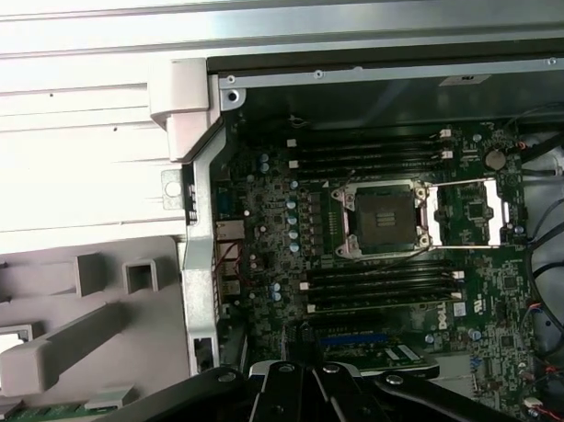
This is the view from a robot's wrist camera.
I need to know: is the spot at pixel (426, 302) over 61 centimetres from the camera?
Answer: No.
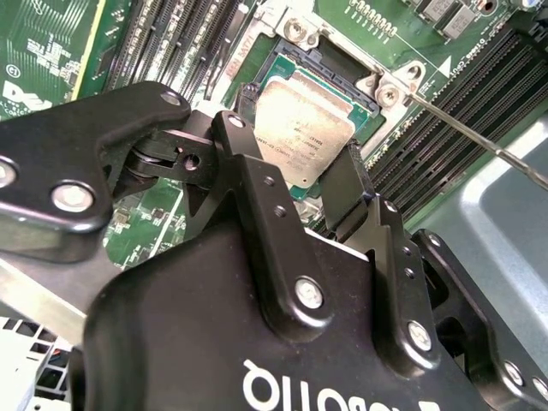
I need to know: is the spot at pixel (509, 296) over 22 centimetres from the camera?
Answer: No.
